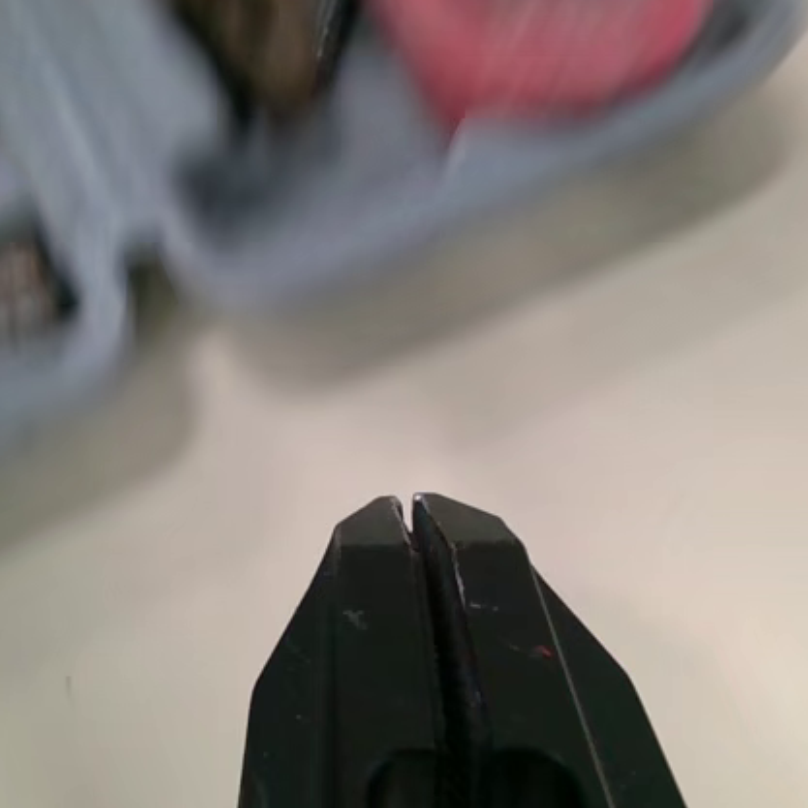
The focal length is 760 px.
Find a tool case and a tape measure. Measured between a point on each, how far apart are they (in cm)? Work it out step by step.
Tool case: pixel (119, 167), depth ~ 12.5 cm
Tape measure: pixel (537, 57), depth ~ 11.7 cm
Gap in the image plane ~ 6.9 cm
Depth gap = 12.5 - 11.7 = 0.8 cm
Total distance = sqrt(gap in the image plane**2 + depth gap**2) = sqrt(6.9**2 + 0.8**2) = 6.9 cm
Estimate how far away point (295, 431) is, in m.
0.13
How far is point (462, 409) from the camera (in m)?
0.13
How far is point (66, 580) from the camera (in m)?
0.13
